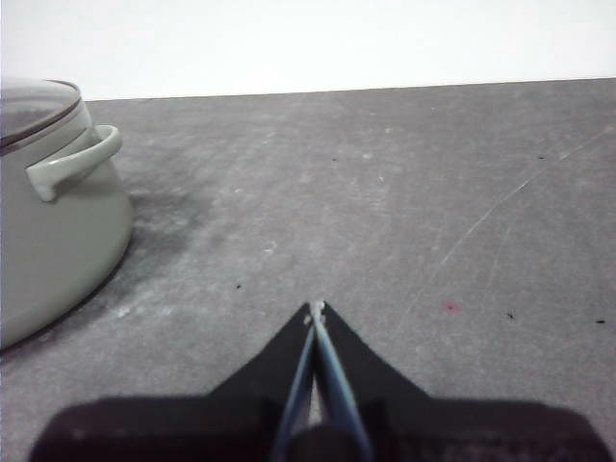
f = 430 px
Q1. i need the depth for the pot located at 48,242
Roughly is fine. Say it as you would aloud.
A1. Eleven inches

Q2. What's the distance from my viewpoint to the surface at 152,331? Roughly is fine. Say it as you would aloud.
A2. Twelve inches

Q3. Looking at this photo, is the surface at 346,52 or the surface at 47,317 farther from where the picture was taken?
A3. The surface at 346,52

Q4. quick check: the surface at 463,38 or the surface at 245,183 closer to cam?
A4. The surface at 245,183

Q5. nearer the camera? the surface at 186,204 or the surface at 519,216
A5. The surface at 519,216

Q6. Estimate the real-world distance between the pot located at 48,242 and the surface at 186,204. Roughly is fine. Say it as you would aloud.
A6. Seven inches

